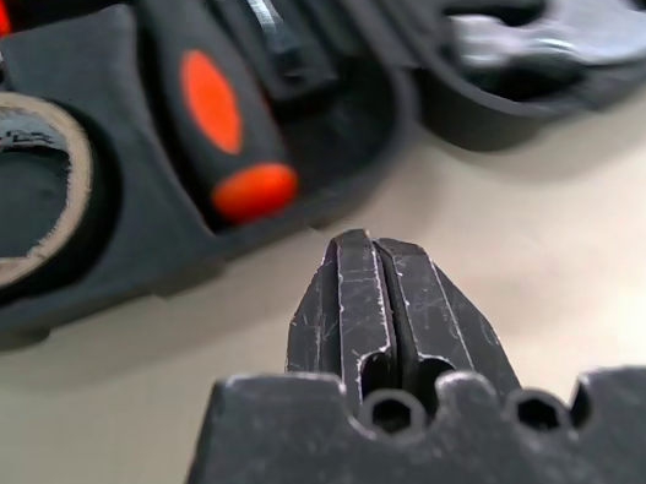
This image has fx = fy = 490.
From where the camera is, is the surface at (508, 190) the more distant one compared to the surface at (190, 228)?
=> yes
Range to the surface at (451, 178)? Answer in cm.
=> 14.5
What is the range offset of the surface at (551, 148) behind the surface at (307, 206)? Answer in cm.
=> 3.4
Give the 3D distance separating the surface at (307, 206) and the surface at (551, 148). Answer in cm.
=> 8.6
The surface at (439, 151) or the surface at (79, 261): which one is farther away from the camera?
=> surface at (439, 151)
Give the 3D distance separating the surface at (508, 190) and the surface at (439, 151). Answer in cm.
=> 2.4
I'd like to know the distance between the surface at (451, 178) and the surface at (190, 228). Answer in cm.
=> 7.7
